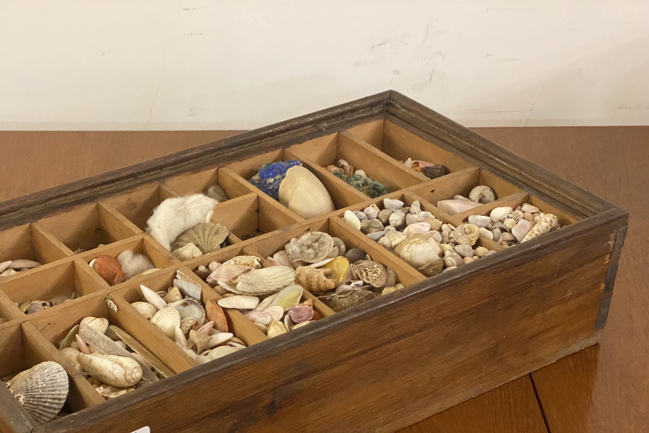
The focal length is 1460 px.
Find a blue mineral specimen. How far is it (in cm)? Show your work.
Location: (271, 176)
Endpoints: (258, 188), (293, 159)
Size in pixels = √((293 − 258)² + (188 − 159)²) = 45 px
Actual size ≈ 4.1 cm
Distance = focal length × actual size ÷ size in pixels = 1460 × 4.1 ÷ 45 = 133.0 cm
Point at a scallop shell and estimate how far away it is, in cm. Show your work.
Location: (41, 390)
Endpoints: (26, 411), (59, 364)
Size in pixels = √((59 − 26)² + (411 − 364)²) = 57 px
Actual size ≈ 4.1 cm
Distance = focal length × actual size ÷ size in pixels = 1460 × 4.1 ÷ 57 = 105.0 cm
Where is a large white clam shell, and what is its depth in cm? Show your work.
Location: (304, 193)
Endpoints: (285, 175), (327, 213)
Size in pixels = √((327 − 285)² + (213 − 175)²) = 57 px
Actual size ≈ 4.9 cm
Distance = focal length × actual size ÷ size in pixels = 1460 × 4.9 ÷ 57 = 125.5 cm
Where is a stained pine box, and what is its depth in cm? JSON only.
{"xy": [241, 388], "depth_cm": 104.0}
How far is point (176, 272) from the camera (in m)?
1.172
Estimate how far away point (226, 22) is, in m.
1.690
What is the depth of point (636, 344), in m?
1.271
